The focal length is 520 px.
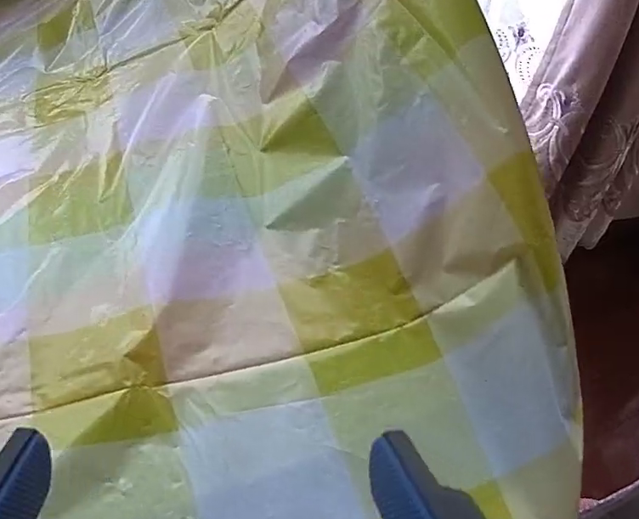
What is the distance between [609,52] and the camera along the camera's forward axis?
0.76 metres

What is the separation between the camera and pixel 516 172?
0.21 meters

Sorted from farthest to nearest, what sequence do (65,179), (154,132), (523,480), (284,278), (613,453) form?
(613,453) > (154,132) > (65,179) > (284,278) > (523,480)

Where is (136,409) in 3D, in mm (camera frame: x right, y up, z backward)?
(-67, -56, -180)

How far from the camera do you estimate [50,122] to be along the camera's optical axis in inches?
11.64

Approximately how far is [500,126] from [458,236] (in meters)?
0.05

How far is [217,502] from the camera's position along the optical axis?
16.4 cm

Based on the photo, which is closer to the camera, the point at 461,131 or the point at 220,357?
the point at 220,357

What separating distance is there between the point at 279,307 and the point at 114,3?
308mm

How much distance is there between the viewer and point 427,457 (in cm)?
18.9

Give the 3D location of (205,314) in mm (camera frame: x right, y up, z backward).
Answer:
(-48, -23, -214)

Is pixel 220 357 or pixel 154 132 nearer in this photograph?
pixel 220 357

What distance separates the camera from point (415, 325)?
225 millimetres

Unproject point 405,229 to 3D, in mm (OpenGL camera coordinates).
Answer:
(40, 14, -238)

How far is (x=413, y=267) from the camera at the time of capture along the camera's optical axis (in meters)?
0.23

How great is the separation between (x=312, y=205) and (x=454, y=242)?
7.3 centimetres

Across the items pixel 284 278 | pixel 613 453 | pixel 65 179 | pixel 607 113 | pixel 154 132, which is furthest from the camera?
pixel 613 453

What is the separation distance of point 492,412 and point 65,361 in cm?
17.4

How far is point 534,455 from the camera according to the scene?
0.19m

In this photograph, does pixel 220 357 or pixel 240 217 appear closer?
pixel 220 357

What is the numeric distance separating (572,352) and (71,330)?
0.21 meters

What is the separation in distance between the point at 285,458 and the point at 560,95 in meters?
0.91

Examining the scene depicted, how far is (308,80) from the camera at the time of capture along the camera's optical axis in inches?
11.03
